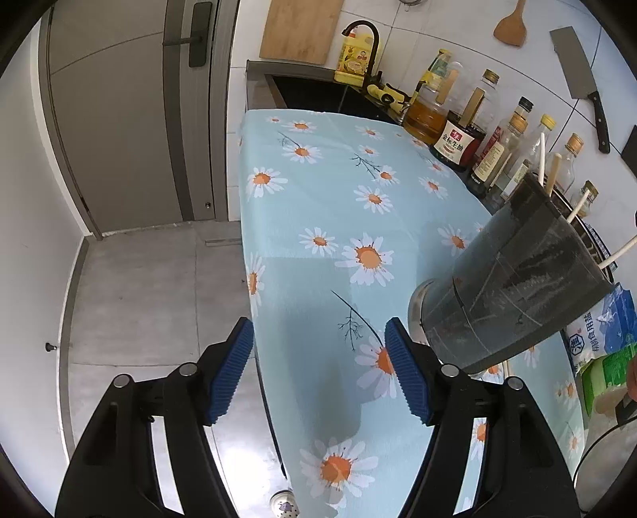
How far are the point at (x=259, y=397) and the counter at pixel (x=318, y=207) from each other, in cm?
They're about 88.3 cm apart.
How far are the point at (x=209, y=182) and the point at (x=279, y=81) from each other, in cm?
They're about 62.5 cm apart.
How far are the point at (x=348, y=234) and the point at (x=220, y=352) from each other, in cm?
They're about 20.1 cm apart.
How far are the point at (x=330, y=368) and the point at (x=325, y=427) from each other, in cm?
They're about 4.7 cm apart.
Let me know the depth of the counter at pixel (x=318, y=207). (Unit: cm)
Roughly 27.8 cm.
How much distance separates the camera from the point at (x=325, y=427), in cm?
I'd say 14.5 cm.
